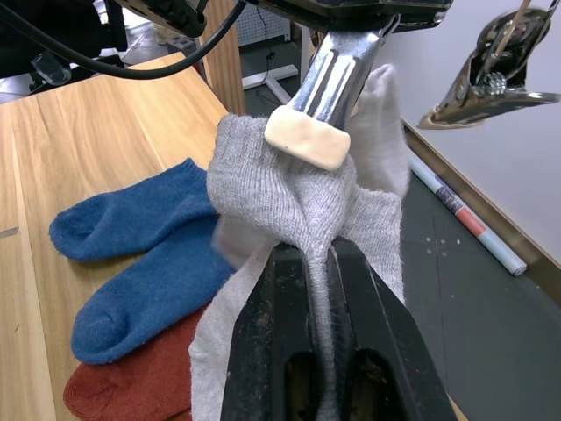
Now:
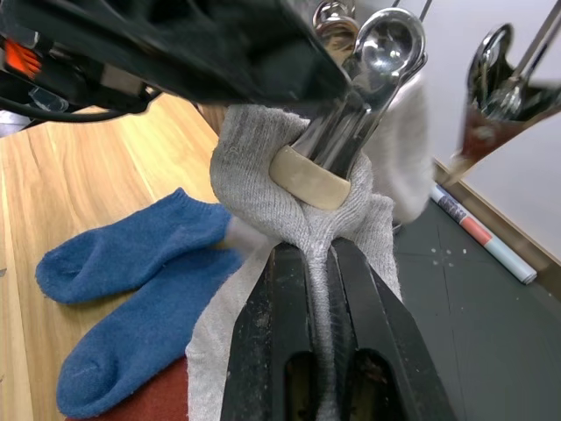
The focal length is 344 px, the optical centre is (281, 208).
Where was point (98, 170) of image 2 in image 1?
[108, 138]
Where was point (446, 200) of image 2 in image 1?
[444, 191]
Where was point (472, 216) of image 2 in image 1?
[468, 208]
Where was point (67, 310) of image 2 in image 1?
[79, 267]
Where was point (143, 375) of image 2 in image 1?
[153, 328]
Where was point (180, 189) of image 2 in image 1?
[189, 159]
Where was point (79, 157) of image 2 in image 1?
[89, 124]
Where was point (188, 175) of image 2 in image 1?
[197, 147]
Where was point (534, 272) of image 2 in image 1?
[524, 265]
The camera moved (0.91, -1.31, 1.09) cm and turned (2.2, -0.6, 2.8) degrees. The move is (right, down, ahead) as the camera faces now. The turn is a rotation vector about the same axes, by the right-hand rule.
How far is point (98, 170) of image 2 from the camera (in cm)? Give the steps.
Same point in image 1: (108, 138)
Lens distortion: small
With the camera's turn undone = (108, 138) rotated by (-2.2, 0.6, -2.8) degrees = (111, 160)
Disparity in x = 111 − 98 = 13 px
Pixels from centre = 111 − 281 = -170 px
Depth = (focal length × move right − pixels from centre × move ahead) / disparity = (344 × 0.91 − (-170) × 1.09) / 13 = (313.04 − (-185.3)) / 13 = 498.34 / 13 = 38.3 cm
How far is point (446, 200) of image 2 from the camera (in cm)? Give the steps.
Same point in image 1: (444, 191)
Lens distortion: small
With the camera's turn undone = (444, 191) rotated by (-2.2, 0.6, -2.8) degrees = (447, 196)
Disparity in y = 196 − 200 = -4 px, too small to triangulate
Depth by eye ≈ 114.9 cm
